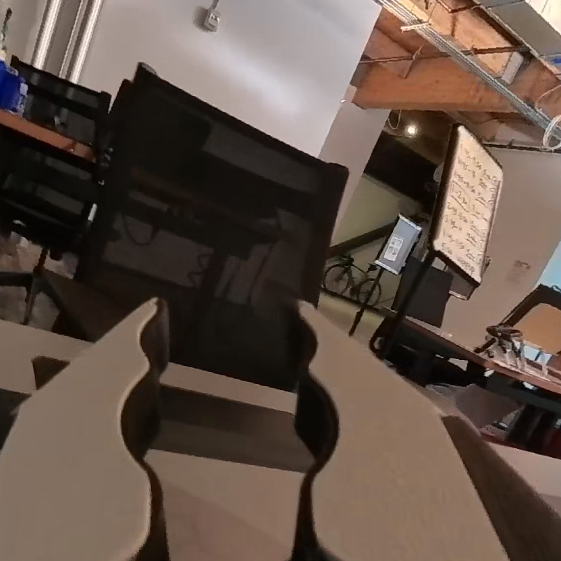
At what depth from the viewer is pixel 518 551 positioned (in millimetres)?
70

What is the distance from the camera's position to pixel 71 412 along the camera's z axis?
0.089 m

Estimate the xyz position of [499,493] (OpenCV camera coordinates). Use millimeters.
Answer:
(32, 33, 79)

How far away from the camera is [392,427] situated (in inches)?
3.58

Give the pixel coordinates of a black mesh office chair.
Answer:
[219, 219]

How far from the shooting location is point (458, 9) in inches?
204.49

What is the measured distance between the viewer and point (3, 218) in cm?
239.9

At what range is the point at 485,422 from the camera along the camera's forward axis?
374.8 centimetres

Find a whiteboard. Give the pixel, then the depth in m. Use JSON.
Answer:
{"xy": [468, 204], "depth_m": 1.403}

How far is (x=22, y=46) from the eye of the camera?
12.509 ft

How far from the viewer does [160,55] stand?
14.325ft
